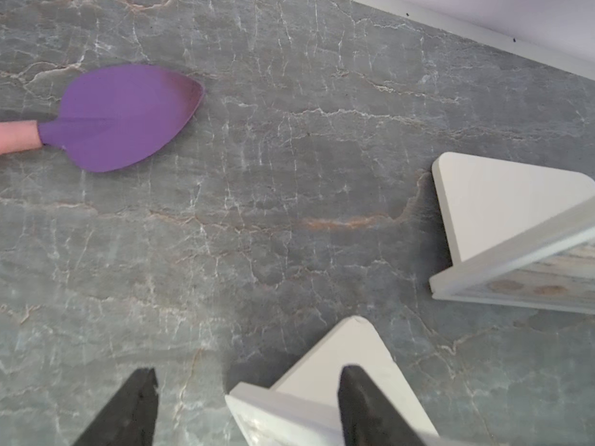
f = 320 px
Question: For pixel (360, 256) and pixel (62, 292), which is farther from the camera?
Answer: pixel (360, 256)

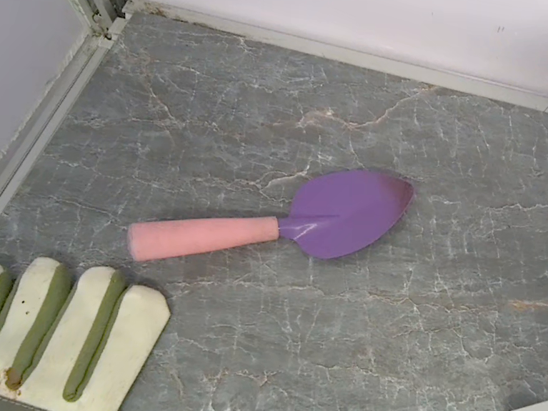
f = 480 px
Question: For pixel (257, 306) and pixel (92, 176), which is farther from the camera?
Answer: pixel (92, 176)

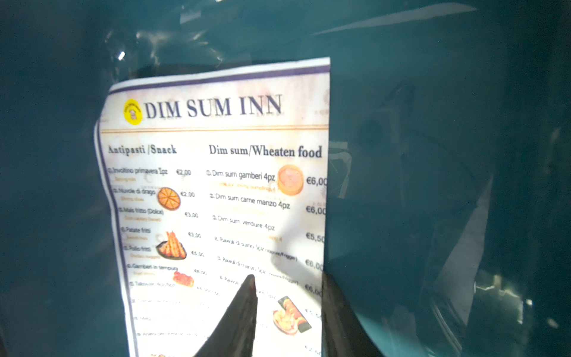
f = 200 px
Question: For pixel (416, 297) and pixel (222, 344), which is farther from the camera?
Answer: pixel (416, 297)

